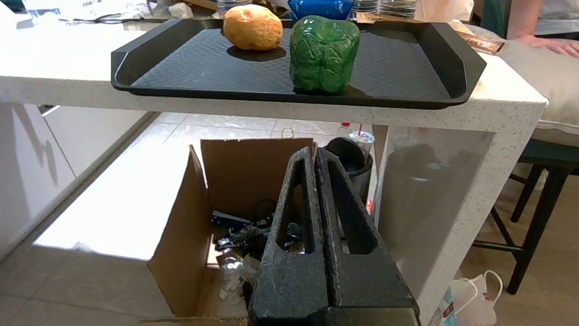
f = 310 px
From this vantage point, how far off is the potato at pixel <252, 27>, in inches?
approx. 19.3 in
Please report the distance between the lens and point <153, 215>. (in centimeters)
approx. 139.1 cm
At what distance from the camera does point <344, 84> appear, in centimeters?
approx. 36.4 cm
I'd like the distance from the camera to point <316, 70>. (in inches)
approx. 13.6 in
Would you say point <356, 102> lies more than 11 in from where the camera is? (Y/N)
Y
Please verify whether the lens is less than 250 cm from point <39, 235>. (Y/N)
Y
